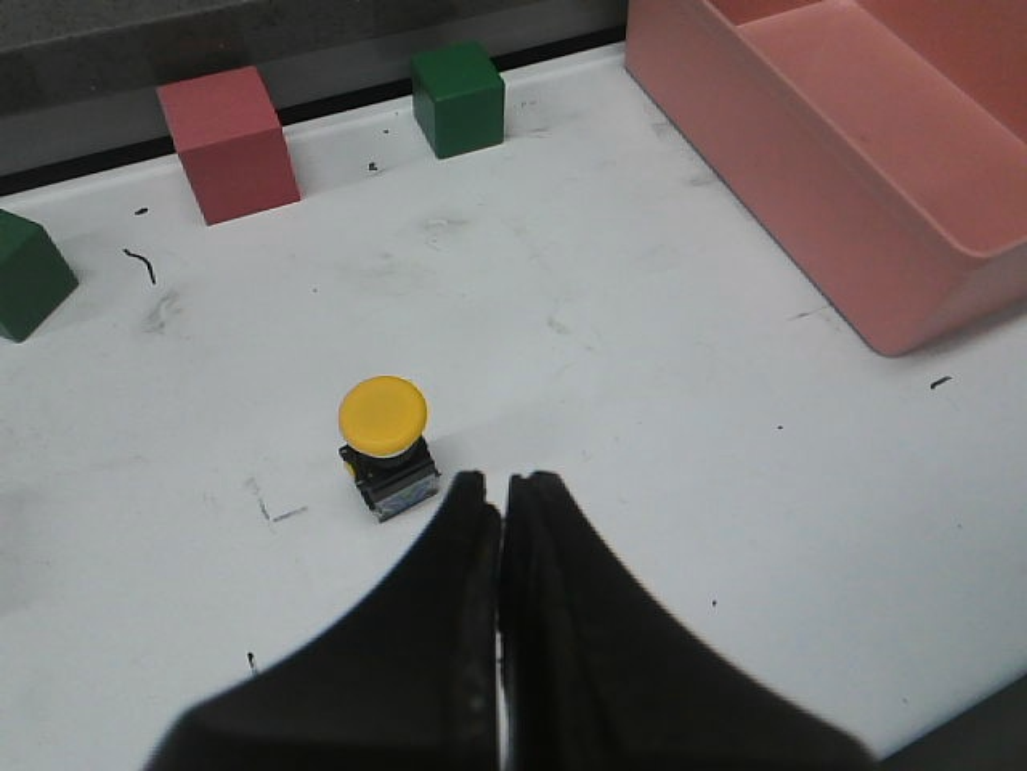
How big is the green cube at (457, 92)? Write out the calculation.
Physical size ~ 6.6 cm
Edge pixels: (446, 47), (472, 149)
Size in pixels = sqrt((472 - 446)**2 + (149 - 47)**2) = 105 px
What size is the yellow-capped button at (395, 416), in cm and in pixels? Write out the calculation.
Physical size ~ 3.7 cm
Edge pixels: (339, 416), (427, 416)
Size in pixels = 427 - 339 = 88 px
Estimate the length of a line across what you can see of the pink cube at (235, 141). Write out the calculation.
Physical size ~ 5.7 cm
Edge pixels: (180, 157), (281, 129)
Size in pixels = sqrt((281 - 180)**2 + (157 - 129)**2) = 105 px
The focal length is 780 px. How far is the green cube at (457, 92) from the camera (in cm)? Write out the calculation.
Distance from the camera = focal length * physical size / size in pixels = 780 * 6.6 / 105 = 49.0 cm
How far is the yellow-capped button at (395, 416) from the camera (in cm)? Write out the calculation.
Distance from the camera = focal length * physical size / size in pixels = 780 * 3.7 / 88 = 32.8 cm
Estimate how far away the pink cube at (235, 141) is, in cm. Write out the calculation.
Distance from the camera = focal length * physical size / size in pixels = 780 * 5.7 / 105 = 42.3 cm
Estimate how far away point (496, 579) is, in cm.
10.8
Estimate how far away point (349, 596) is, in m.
0.37
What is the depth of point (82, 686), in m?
0.34
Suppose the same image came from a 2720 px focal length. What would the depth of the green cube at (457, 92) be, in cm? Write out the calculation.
Distance from the camera = focal length * physical size / size in pixels = 2720 * 6.6 / 105 = 171.0 cm
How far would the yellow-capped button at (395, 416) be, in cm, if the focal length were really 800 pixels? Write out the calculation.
Distance from the camera = focal length * physical size / size in pixels = 800 * 3.7 / 88 = 33.6 cm
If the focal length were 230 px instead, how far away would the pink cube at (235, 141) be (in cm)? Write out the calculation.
Distance from the camera = focal length * physical size / size in pixels = 230 * 5.7 / 105 = 12.5 cm
